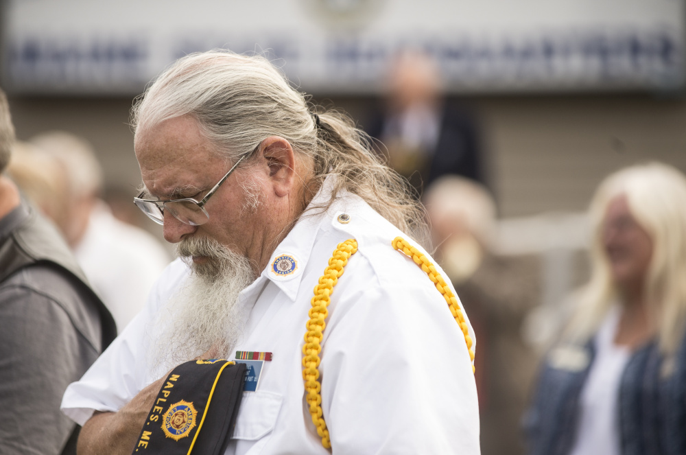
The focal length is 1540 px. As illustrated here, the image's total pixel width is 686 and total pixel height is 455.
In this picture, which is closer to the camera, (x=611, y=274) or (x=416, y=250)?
(x=416, y=250)

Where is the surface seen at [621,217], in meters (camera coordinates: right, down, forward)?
(1.52, -0.05, 8.45)

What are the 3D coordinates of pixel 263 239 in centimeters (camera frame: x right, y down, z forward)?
(-22, 3, 427)

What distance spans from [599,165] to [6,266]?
51.5ft

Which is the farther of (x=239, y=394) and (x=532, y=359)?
(x=532, y=359)

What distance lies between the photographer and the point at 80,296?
5309mm

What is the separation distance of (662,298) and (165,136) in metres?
4.50

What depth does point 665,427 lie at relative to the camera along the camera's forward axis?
23.7ft

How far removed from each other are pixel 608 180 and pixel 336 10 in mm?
10377

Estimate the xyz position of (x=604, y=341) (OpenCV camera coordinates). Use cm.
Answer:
(143, 62, 841)

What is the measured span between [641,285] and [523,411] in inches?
143

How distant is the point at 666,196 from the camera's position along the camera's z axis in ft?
27.5

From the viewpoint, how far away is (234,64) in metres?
4.20

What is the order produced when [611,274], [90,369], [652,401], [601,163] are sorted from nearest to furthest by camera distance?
[90,369]
[652,401]
[611,274]
[601,163]

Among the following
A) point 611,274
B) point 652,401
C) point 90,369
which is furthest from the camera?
point 611,274

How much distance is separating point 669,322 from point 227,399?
4.38 meters

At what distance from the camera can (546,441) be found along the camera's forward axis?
8195 millimetres

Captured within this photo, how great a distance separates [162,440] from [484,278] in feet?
25.3

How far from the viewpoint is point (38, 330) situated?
484 cm

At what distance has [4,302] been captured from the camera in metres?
4.84

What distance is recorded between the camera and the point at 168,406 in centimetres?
384

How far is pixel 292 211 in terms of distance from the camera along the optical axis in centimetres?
429

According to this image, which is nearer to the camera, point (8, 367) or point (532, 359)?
point (8, 367)
